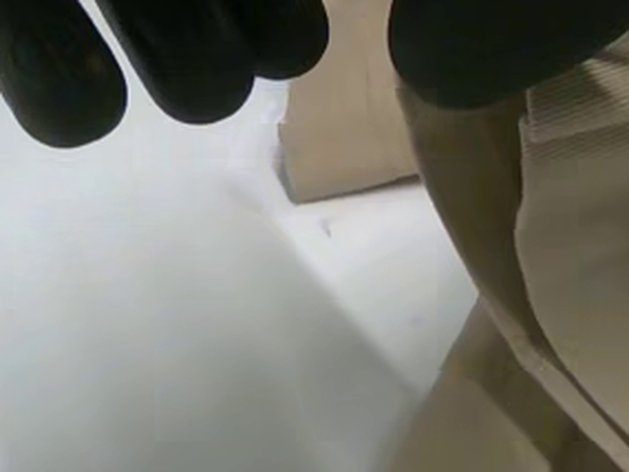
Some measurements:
Question: If I'm looking through this camera, how far away is point column 429, row 230, in centimeters? Roughly is fine. Write numbers in words.
Answer: twenty-six centimetres

Question: Could you estimate how far point column 91, row 431 is from the camera, in centimeters? Roughly is fine. Write numbers in words.
Answer: twenty-three centimetres

Question: Point column 197, row 411 is how far from the camera, in centimeters? Roughly is fine. Write numbers in words.
Answer: twenty-three centimetres

Question: I need to know: is point column 1, row 435 over 60 centimetres from the camera?
Answer: nope

